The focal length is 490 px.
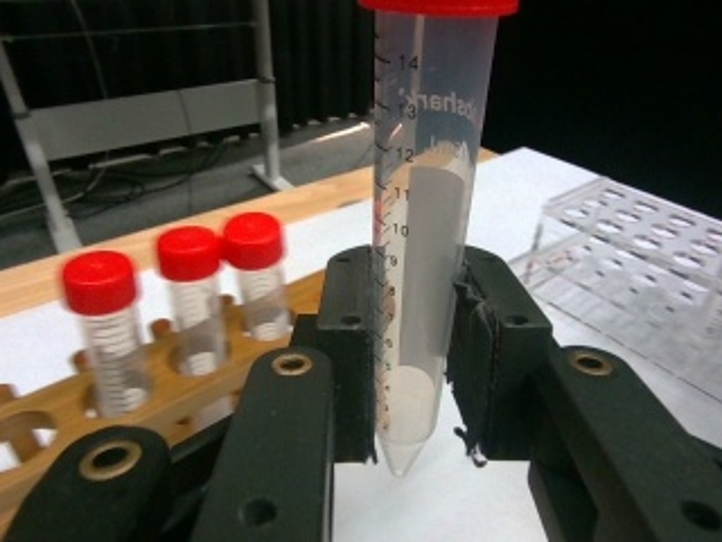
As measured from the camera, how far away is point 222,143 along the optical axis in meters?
2.237

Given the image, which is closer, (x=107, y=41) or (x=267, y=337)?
(x=267, y=337)

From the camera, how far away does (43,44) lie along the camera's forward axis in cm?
158.8

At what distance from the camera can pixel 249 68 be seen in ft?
6.859

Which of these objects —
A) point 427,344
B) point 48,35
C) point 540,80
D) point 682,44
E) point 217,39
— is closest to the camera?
point 427,344

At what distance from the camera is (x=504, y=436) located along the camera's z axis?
7.2 cm

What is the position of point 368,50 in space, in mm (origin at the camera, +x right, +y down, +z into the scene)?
(40, -1085, 2411)

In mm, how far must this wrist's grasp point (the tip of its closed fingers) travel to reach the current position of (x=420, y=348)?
25

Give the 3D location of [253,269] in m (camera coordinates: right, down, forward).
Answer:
(-0.036, 0.000, 0.164)

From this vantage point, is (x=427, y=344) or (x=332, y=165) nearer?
(x=427, y=344)

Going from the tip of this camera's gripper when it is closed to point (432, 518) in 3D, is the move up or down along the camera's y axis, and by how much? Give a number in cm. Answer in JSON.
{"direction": "down", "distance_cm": 10.4}

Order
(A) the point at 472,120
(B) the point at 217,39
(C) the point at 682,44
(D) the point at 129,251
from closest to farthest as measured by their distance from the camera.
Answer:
1. (A) the point at 472,120
2. (D) the point at 129,251
3. (C) the point at 682,44
4. (B) the point at 217,39

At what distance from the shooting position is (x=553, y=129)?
118.8 cm

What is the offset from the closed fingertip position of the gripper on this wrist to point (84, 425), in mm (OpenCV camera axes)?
(-97, 41, 40)

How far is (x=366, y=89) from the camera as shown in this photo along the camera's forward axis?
252.3cm

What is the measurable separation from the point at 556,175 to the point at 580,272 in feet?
0.822

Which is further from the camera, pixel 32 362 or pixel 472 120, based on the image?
pixel 32 362

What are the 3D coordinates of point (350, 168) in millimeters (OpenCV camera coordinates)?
(-41, -433, 2071)

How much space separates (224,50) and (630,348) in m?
2.044

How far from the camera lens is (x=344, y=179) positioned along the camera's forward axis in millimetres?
564

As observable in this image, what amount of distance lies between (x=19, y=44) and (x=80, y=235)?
2.093 feet

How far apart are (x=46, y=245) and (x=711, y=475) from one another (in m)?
1.792

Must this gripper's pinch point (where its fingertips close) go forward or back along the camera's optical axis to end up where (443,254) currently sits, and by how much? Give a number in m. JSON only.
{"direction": "back", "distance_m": 0.037}

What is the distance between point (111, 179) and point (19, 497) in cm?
201.3

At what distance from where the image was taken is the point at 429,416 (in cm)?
10.2

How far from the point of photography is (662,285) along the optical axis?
11.15 inches

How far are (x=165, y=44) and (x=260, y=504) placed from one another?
82.48 inches
